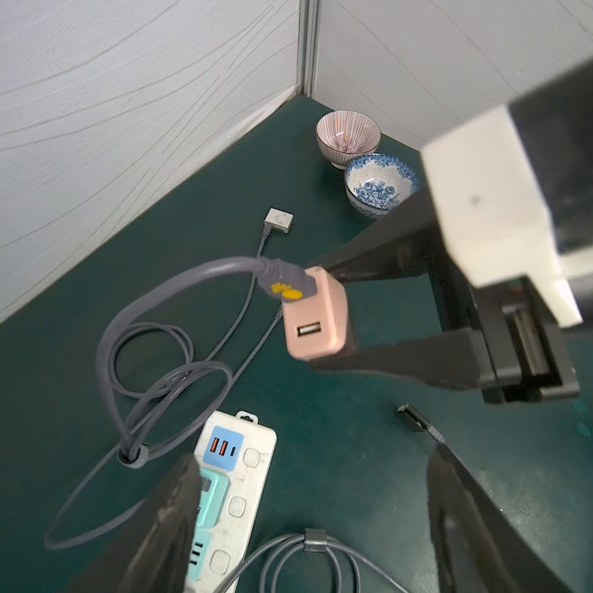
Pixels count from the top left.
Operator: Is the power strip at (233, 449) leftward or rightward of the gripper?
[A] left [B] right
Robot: [A] left
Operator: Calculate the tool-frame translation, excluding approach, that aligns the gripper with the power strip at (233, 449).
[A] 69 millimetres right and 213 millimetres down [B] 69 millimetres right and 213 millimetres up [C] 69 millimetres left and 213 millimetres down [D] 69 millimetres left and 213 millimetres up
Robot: [C] 69 millimetres left and 213 millimetres down
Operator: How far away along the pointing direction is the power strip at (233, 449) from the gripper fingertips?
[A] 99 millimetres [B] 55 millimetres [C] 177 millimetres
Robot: [C] 177 millimetres
